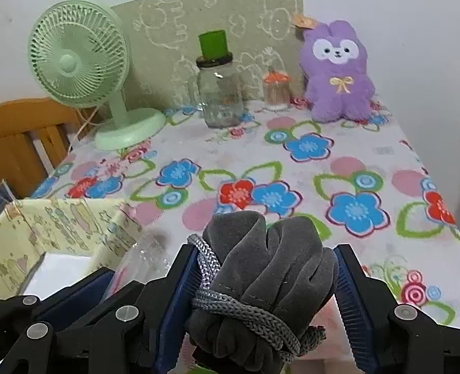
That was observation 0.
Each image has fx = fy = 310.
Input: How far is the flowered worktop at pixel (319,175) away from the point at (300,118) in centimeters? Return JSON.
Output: {"estimate_cm": 19.1}
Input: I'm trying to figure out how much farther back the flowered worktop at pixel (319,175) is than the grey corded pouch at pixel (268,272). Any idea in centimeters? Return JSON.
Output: {"estimate_cm": 34.6}
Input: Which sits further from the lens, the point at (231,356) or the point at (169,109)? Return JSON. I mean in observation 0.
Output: {"estimate": "point at (169,109)"}
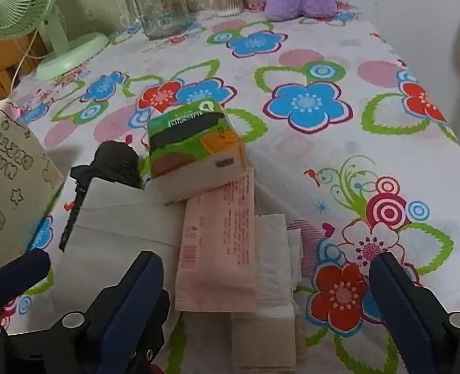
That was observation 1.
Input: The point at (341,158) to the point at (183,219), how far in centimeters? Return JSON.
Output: {"estimate_cm": 12.3}
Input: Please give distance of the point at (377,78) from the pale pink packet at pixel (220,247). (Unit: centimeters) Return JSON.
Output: {"estimate_cm": 24.7}
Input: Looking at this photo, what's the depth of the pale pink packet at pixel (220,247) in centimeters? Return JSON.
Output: {"estimate_cm": 15.8}
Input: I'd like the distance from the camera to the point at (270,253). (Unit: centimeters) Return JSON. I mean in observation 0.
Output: {"estimate_cm": 10.2}
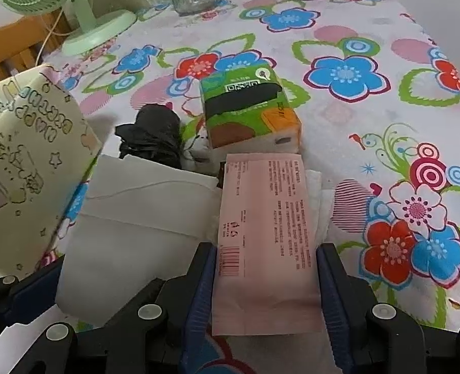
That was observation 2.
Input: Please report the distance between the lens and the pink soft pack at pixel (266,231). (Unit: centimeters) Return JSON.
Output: {"estimate_cm": 12.3}
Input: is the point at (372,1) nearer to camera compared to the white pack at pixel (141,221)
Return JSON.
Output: {"estimate": false}
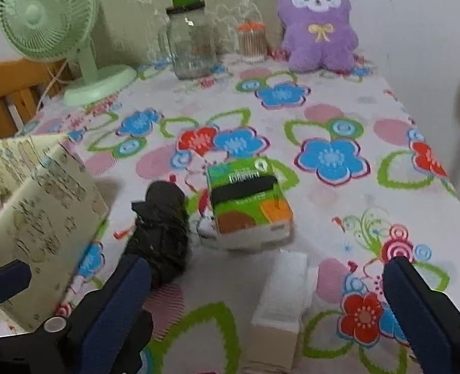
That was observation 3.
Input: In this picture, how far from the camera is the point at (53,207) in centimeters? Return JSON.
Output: {"estimate_cm": 23.0}
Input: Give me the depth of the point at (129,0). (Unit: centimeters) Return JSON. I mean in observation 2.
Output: {"estimate_cm": 59.9}
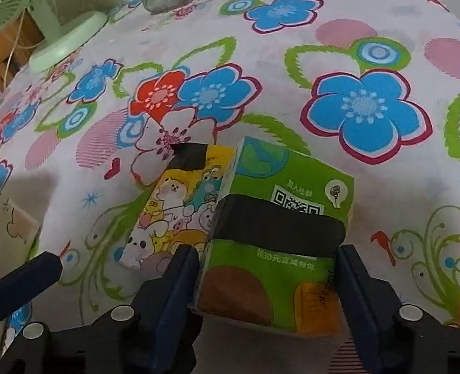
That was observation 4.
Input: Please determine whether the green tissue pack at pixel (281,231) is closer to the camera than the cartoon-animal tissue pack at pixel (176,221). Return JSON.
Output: {"estimate": true}
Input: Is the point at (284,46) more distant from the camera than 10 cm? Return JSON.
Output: {"estimate": true}
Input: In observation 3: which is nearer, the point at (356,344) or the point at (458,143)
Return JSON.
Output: {"estimate": "point at (356,344)"}
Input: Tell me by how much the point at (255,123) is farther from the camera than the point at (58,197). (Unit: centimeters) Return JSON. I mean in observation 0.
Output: {"estimate_cm": 8.8}
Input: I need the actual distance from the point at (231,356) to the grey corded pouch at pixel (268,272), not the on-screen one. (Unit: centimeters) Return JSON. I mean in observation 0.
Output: {"estimate_cm": 2.9}
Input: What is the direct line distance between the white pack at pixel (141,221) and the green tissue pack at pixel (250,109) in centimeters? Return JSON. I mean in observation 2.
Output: {"estimate_cm": 9.3}
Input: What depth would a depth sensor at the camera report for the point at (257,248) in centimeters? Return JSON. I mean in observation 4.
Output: {"estimate_cm": 10.5}
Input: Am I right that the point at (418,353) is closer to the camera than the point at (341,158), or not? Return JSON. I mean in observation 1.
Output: {"estimate": true}
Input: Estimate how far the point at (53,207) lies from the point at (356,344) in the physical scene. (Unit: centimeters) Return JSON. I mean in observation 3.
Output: {"estimate_cm": 24.9}
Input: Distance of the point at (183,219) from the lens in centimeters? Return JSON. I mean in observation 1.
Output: {"estimate_cm": 18.1}
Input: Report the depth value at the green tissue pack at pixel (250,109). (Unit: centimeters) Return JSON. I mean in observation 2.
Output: {"estimate_cm": 18.5}
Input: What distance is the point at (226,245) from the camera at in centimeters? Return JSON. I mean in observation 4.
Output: {"estimate_cm": 10.5}
